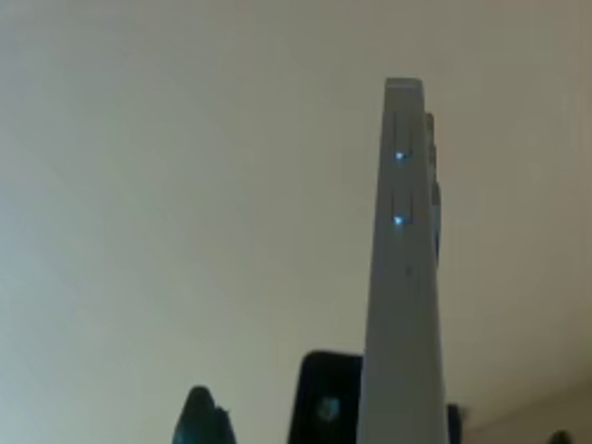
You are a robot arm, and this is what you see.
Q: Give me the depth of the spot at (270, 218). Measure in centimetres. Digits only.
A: 58.7
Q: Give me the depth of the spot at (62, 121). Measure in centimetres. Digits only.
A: 48.6
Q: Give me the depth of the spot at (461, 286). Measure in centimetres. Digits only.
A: 71.4
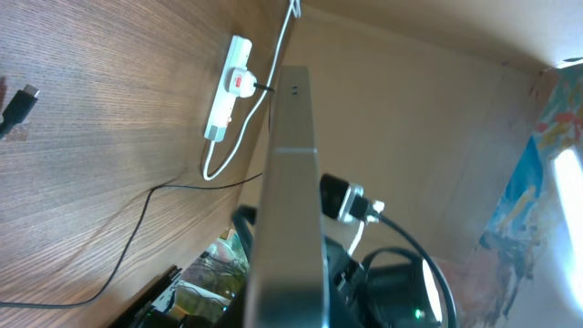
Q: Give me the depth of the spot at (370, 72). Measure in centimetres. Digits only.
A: 89.2
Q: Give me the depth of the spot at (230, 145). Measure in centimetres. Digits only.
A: 74.0
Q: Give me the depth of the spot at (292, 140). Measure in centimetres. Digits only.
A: 9.5
